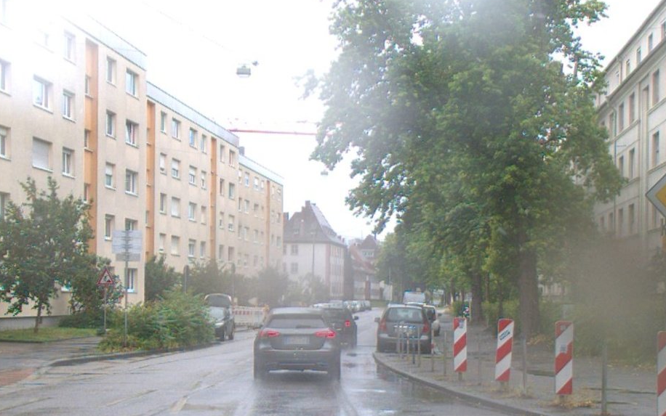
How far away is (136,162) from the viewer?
2776 inches

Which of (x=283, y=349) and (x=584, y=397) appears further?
(x=283, y=349)

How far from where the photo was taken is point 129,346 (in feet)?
128

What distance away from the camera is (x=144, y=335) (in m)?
40.3

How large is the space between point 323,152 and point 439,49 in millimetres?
7187

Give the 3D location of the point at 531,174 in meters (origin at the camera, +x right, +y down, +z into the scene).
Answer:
(6.63, -1.05, 39.62)

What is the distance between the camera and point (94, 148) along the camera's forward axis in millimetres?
63616

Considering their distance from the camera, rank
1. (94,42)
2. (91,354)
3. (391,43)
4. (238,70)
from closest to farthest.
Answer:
(91,354), (238,70), (391,43), (94,42)

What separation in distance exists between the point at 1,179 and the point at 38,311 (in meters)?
6.51

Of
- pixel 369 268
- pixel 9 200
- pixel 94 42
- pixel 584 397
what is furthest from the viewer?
pixel 94 42

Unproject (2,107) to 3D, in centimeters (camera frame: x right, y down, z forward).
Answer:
(-1441, -415, 5143)

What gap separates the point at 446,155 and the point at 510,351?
2193 centimetres

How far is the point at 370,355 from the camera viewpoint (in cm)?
2281

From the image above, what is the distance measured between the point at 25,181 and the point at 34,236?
806cm

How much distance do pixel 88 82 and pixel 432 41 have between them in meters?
28.9

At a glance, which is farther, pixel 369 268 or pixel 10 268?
pixel 10 268

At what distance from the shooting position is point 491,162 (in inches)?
1560

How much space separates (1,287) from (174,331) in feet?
38.7

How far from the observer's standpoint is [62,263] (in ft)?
158

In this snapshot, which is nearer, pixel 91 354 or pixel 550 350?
pixel 550 350

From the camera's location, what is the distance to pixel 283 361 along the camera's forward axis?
74.8 feet

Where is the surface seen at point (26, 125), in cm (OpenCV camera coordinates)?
(-1404, -359, 5392)

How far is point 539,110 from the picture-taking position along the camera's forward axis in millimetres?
39260
